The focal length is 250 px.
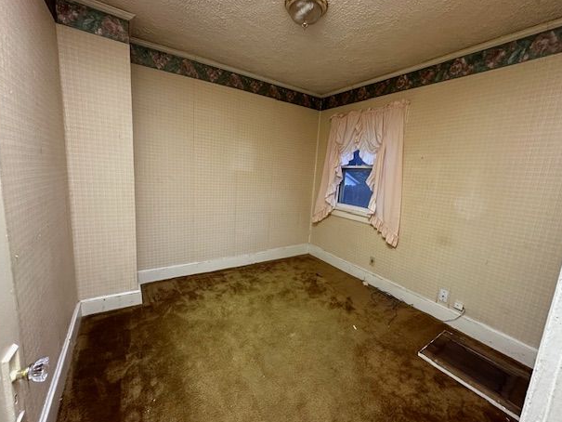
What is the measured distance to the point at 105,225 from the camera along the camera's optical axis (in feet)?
6.81

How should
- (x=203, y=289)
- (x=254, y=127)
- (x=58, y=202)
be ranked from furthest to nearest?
(x=254, y=127)
(x=203, y=289)
(x=58, y=202)

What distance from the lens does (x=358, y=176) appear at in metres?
3.10

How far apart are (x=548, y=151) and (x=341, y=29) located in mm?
1659

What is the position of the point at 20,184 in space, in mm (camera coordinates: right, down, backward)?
(-1056, -107, -1049)

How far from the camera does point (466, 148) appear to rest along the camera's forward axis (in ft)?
6.69

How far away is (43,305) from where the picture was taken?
1252 mm

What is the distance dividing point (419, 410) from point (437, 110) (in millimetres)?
2291

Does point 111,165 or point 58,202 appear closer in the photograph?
point 58,202

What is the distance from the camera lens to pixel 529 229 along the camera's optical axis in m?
1.72

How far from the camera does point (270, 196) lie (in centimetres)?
333

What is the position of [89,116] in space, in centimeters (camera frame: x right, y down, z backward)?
(-142, -70, -191)

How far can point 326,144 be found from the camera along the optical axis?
3449 mm

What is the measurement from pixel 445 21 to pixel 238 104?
6.60 feet

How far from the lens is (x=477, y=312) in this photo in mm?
1980

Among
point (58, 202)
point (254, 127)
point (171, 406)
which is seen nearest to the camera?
point (171, 406)

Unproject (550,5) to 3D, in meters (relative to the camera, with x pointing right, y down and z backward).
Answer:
(1.60, -1.22, -1.45)

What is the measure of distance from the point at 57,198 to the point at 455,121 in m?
3.03

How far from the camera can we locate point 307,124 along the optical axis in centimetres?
346

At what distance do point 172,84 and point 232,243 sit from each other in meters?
1.84

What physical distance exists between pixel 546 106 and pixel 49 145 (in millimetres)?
3157

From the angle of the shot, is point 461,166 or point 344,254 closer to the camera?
point 461,166

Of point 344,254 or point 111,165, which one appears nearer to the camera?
point 111,165
